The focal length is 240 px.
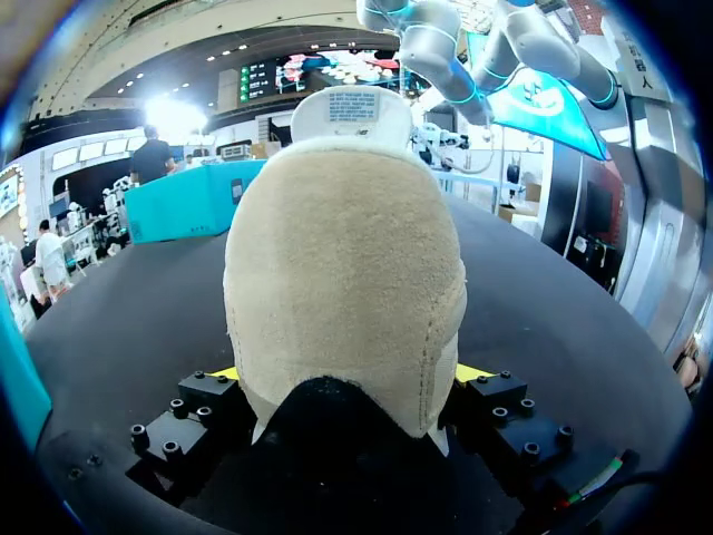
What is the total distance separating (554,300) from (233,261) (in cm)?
29.4

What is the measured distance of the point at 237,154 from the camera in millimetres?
4522

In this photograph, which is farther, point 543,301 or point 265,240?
point 543,301

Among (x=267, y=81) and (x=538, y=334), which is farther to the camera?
(x=267, y=81)

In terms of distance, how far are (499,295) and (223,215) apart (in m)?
0.477

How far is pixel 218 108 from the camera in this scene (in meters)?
4.539

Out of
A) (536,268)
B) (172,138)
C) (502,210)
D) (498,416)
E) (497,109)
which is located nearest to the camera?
(498,416)

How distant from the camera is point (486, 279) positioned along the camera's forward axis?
0.786 feet

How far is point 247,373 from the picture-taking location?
65mm

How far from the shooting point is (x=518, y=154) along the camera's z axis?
255.5 centimetres

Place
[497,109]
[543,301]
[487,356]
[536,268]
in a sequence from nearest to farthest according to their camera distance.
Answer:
[487,356] → [543,301] → [536,268] → [497,109]

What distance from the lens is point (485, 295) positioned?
209 millimetres

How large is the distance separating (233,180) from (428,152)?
2.994 metres

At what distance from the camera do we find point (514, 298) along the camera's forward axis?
0.667ft

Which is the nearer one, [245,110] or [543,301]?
[543,301]

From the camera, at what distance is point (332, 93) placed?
0.112 meters

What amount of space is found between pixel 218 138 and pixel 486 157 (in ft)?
21.736

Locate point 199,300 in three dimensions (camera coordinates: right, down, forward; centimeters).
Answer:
(-15.9, 2.8, 20.6)

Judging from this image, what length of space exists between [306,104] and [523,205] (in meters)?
2.222

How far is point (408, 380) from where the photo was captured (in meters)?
0.061

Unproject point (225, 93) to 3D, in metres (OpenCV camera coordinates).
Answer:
(-3.526, -4.956, 4.316)

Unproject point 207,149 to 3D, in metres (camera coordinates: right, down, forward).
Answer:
(-4.070, -3.439, 4.975)

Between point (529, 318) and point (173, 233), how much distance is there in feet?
1.982
